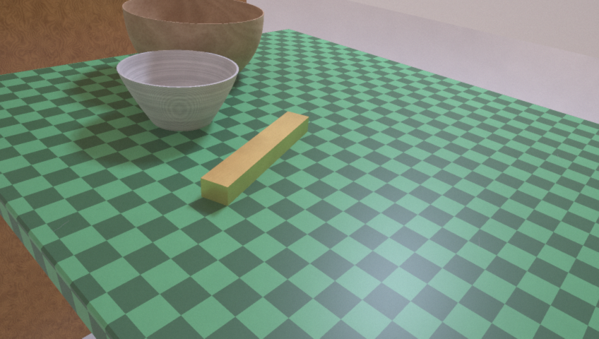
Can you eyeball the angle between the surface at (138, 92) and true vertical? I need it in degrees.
About 23°.
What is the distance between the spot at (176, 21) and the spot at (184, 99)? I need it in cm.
About 29.0 cm.
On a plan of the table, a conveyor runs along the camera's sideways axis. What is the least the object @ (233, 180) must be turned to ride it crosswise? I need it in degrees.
About 21°.
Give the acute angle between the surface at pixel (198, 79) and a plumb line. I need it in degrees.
About 27°.
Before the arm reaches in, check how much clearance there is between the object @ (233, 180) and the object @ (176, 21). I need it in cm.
About 12.0 cm.
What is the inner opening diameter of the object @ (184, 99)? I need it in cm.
About 11.8 cm.
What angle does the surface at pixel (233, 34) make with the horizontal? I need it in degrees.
About 86°.
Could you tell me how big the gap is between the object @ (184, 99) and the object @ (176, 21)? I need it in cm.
About 0.7 cm.
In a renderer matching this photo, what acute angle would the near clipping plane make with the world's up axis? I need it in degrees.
About 31°.
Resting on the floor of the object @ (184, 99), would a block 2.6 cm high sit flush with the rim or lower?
Yes.
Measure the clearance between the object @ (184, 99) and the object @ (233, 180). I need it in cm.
About 5.6 cm.
